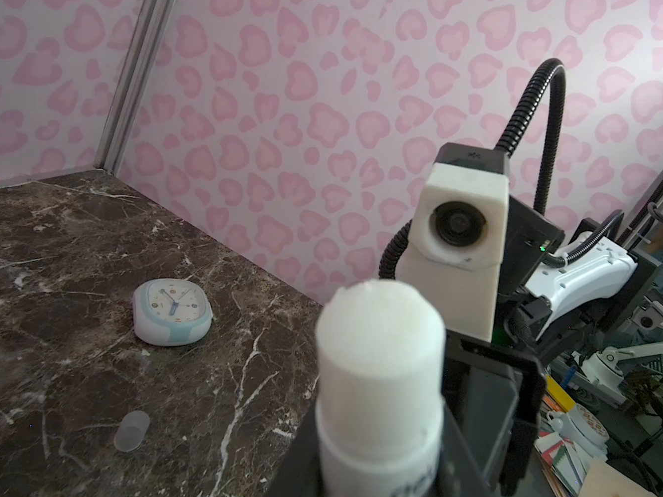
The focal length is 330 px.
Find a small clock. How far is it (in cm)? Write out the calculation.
Location: (170, 302)
Endpoints: (172, 279), (172, 346)
Apparent size = 346 - 279 = 67 px
True size ≈ 9.6 cm
Distance from the camera = focal length × true size / apparent size = 330 × 9.6 / 67 = 47.3 cm
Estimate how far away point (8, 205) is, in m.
0.49
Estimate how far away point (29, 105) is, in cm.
53.0
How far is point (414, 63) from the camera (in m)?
0.65
